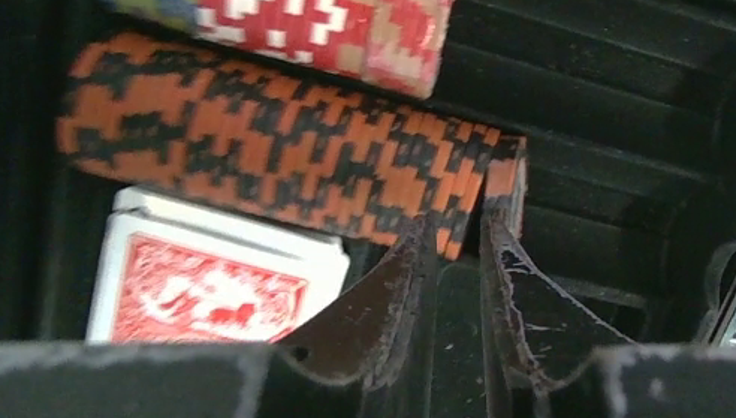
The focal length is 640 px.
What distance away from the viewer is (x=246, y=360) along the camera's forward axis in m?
0.04

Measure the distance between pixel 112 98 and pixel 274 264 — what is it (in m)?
0.07

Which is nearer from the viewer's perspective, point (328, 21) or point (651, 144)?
point (328, 21)

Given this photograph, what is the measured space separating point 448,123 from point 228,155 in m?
0.06

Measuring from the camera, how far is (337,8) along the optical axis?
148 mm

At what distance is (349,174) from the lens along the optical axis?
0.17m

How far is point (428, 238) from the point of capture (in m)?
0.12

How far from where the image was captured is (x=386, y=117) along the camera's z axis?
17.0 cm

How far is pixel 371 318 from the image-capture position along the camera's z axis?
89mm

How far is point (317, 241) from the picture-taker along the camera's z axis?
19.5cm

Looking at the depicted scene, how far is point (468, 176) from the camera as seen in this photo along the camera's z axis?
16.9cm

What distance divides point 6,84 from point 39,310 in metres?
0.07

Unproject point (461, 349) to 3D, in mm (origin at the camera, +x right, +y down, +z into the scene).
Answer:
(34, 50, 232)

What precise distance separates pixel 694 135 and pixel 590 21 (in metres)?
0.05

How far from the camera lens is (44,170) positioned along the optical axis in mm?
183

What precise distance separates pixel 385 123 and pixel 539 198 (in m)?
0.06

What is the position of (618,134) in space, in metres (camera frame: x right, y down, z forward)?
(0.076, -0.023, 0.186)

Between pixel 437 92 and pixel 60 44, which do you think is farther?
pixel 437 92

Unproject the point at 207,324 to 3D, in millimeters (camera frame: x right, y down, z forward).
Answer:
(-47, 34, 207)

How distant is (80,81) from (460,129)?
95mm
